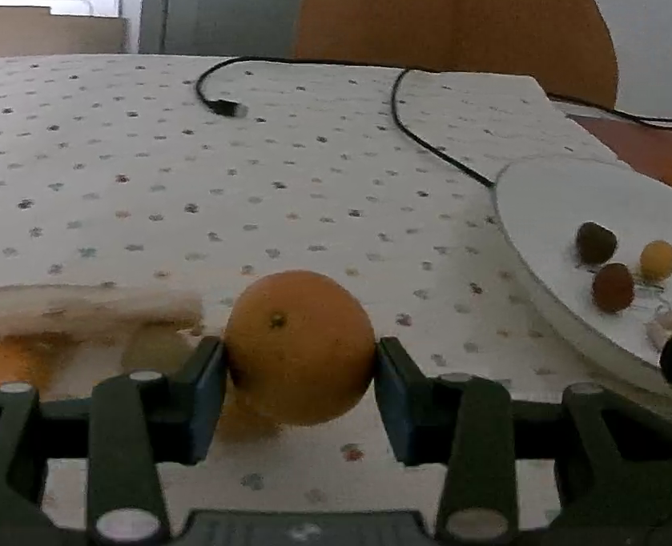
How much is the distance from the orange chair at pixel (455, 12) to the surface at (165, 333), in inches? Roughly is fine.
27 inches
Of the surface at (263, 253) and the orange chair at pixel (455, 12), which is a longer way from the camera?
the orange chair at pixel (455, 12)
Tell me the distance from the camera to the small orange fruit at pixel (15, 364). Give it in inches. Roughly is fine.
7 inches
